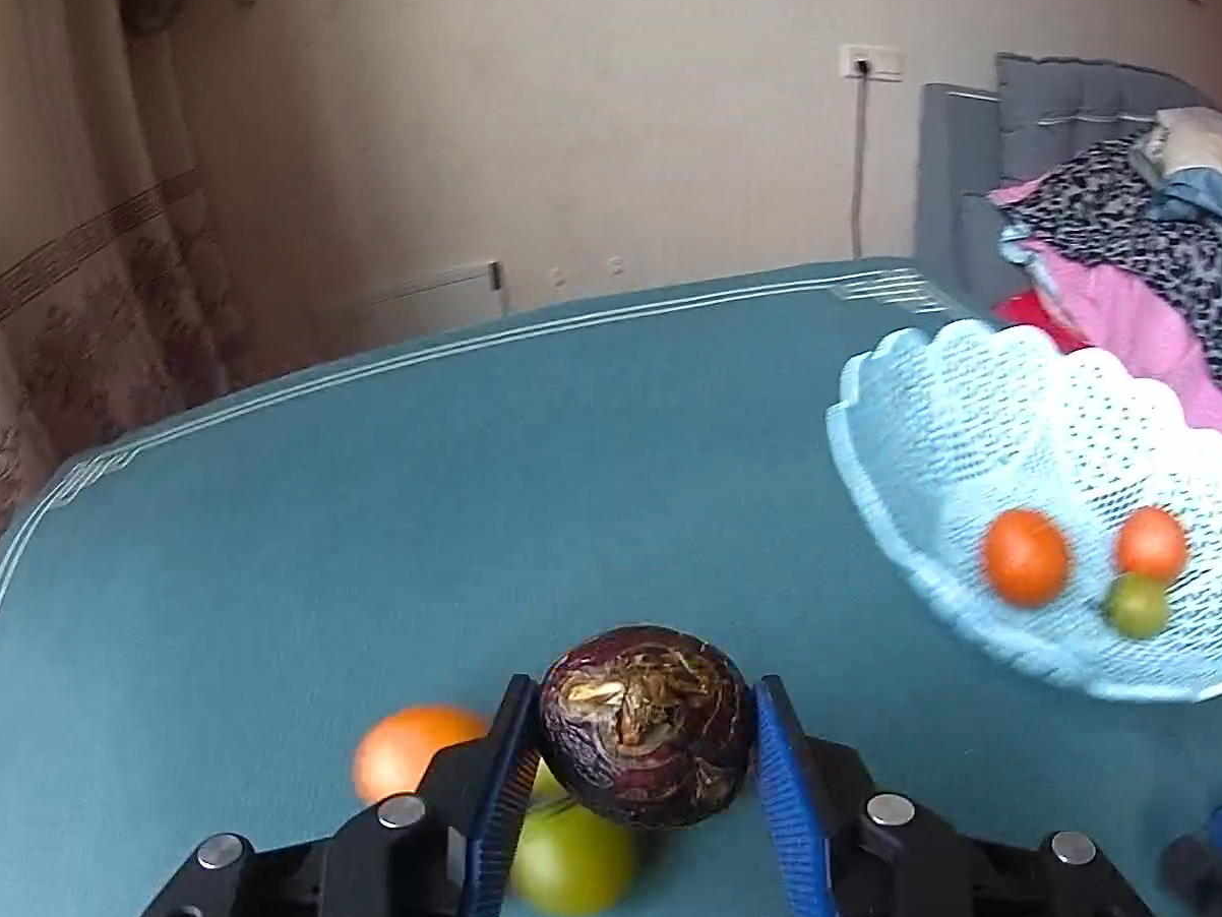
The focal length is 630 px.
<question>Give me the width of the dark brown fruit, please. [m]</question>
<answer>I'd estimate 0.037 m.</answer>
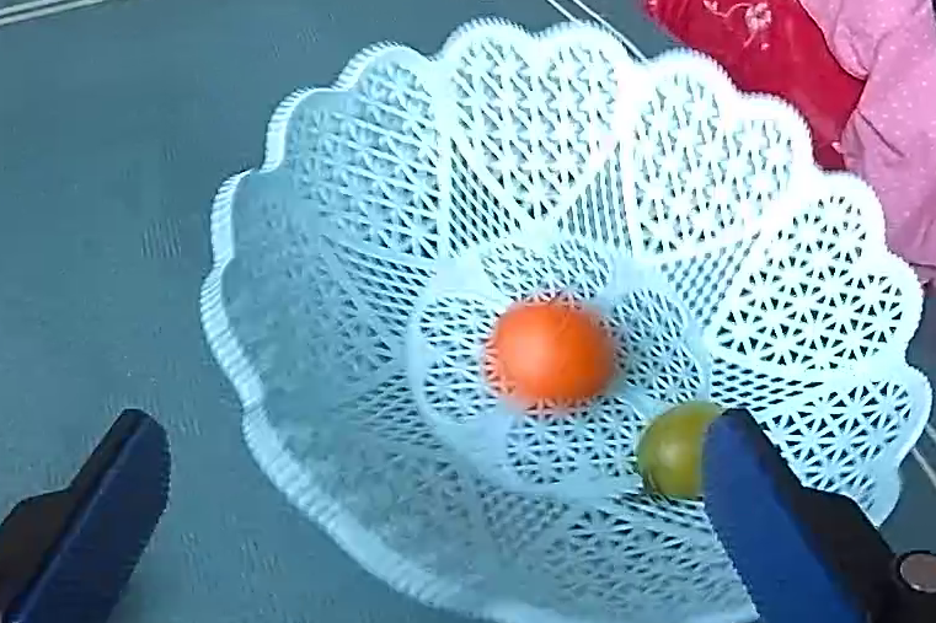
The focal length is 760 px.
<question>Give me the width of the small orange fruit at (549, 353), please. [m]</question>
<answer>I'd estimate 0.038 m.</answer>
